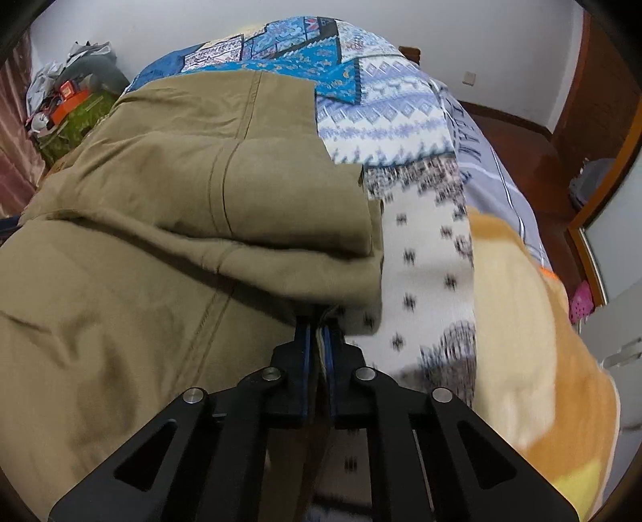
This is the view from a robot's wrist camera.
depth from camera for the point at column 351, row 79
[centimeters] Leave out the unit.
25.6
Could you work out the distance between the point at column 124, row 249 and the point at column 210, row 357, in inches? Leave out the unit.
3.0
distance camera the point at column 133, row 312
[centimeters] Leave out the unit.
9.4
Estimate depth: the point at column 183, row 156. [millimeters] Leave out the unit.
111
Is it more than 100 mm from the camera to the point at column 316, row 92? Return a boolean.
true
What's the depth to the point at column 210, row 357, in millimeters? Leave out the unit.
97
